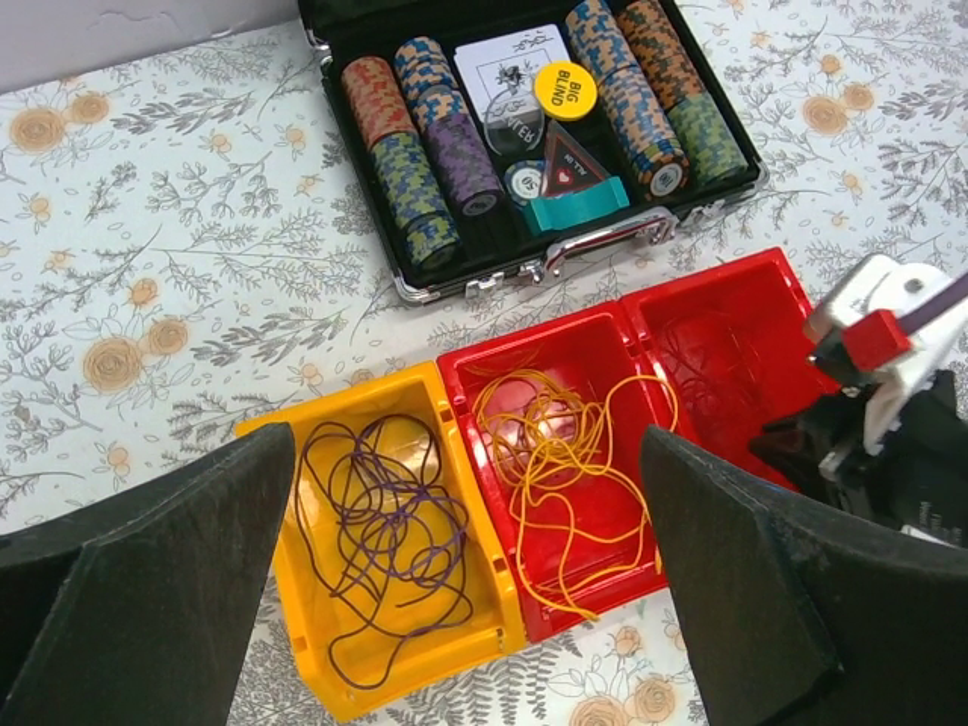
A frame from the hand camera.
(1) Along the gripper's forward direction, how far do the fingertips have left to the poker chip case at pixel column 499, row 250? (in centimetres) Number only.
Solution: 26.4
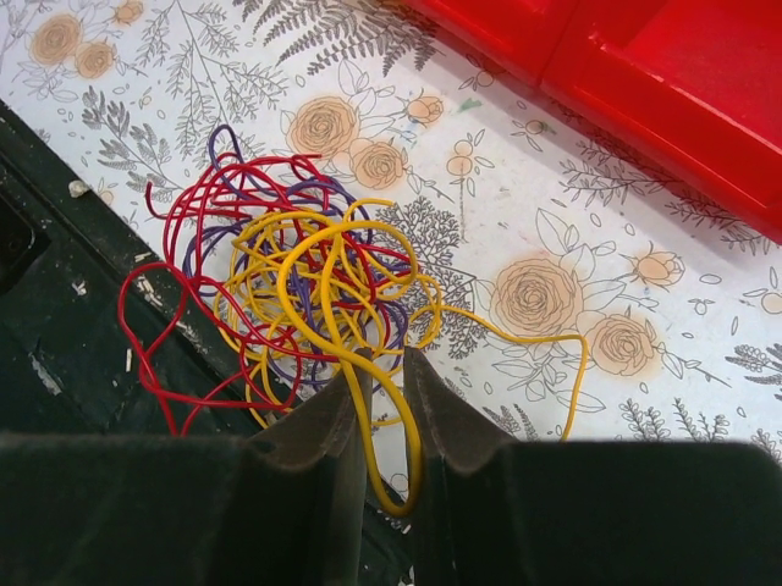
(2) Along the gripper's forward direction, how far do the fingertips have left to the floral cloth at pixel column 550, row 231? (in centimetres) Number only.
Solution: 8.9
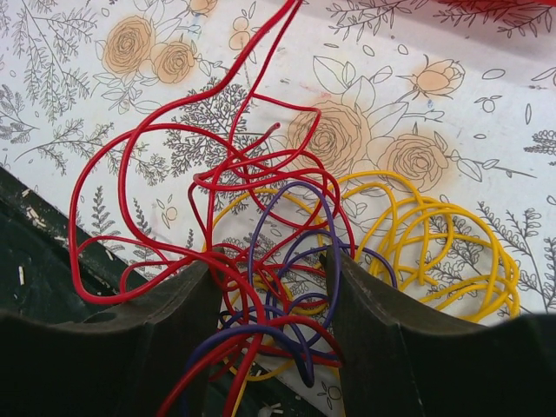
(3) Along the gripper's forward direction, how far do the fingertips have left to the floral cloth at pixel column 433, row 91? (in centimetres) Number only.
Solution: 5.5
